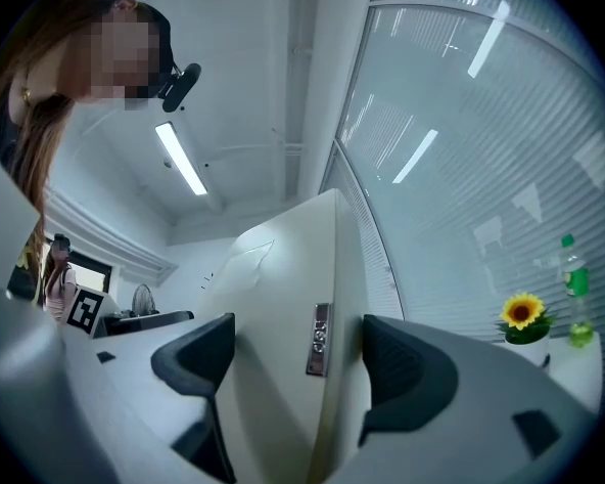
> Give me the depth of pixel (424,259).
Its depth is about 0.58 meters.
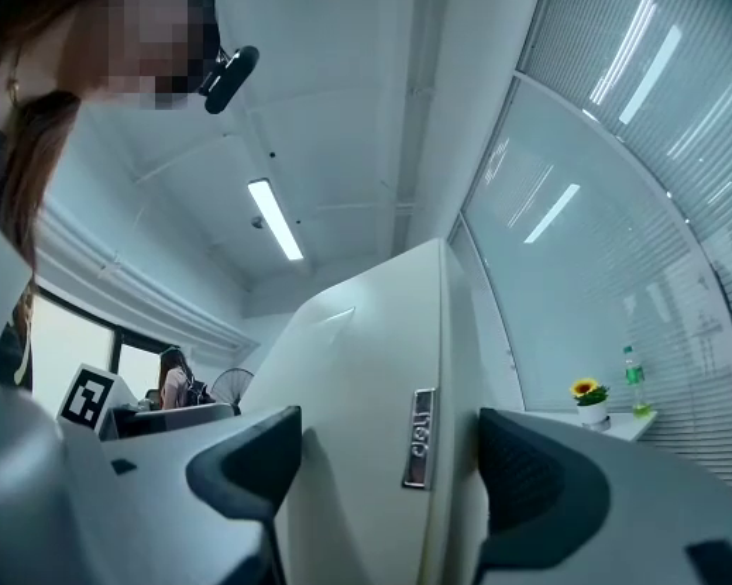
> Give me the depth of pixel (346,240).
Its depth is about 3.42 meters.
